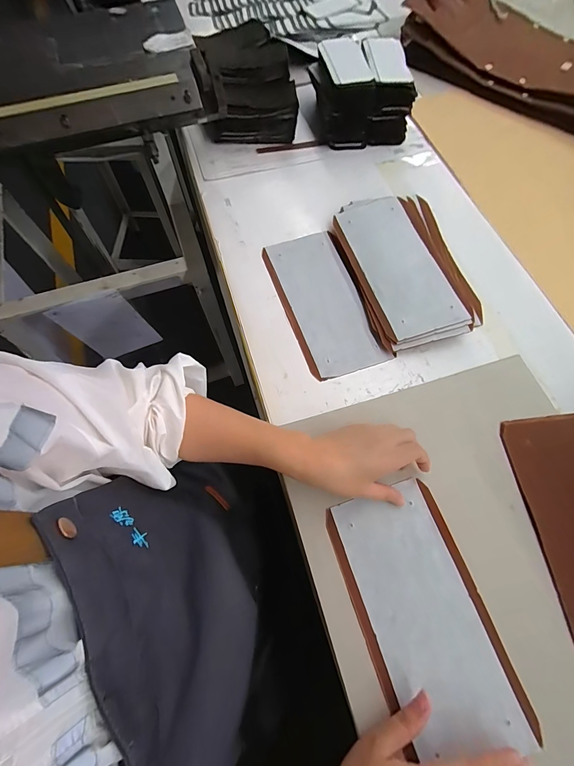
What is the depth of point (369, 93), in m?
0.58
